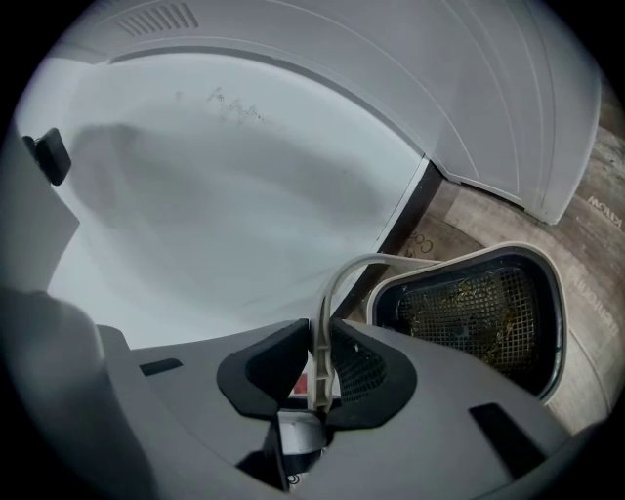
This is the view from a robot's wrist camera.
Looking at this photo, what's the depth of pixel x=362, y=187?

273 mm

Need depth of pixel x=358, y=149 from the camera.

231 mm

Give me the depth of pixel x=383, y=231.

342 mm

